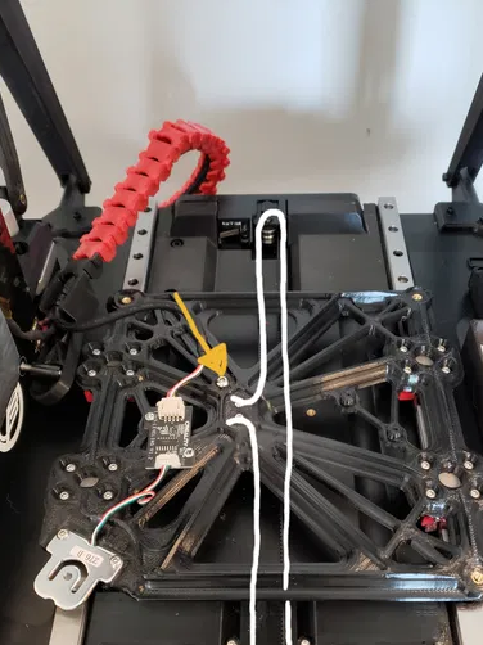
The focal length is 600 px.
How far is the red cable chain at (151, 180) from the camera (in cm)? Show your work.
Opposite edges: (197, 124), (104, 262)
Actual span ≈ 11.3 cm
Apparent span = √((197 − 104)² + (262 − 124)²) = 166 px
Depth = focal length × actual span / apparent span = 600 × 11.3 / 166 = 40.8 cm
